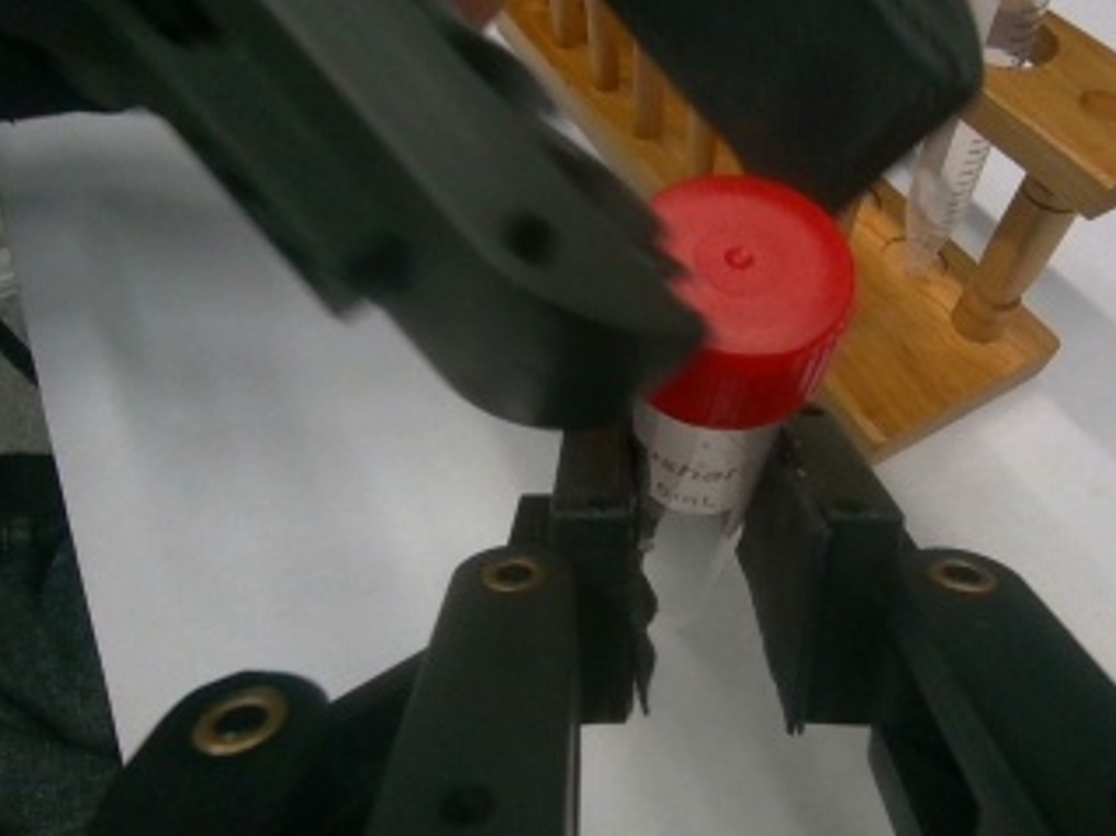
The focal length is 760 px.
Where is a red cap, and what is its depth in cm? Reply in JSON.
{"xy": [757, 243], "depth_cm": 5.5}
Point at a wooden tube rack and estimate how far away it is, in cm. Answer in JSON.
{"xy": [1100, 131], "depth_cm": 15.2}
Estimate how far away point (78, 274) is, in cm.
24.7
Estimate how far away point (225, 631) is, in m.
0.18
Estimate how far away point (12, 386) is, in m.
1.02
